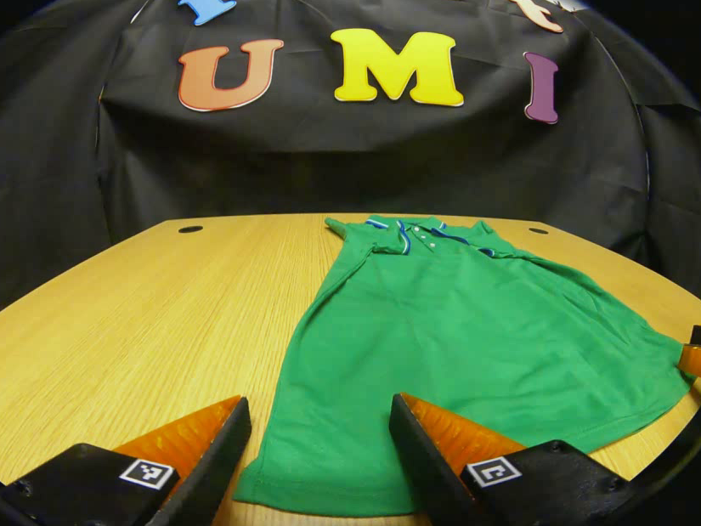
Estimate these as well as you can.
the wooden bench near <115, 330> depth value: 176 mm.
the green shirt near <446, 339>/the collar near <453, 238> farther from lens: The collar.
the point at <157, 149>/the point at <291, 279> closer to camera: The point at <291, 279>.
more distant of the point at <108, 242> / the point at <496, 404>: The point at <108, 242>.
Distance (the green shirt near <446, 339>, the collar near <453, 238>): 283 mm.
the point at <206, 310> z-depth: 232 mm.
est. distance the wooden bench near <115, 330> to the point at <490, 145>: 873 mm.
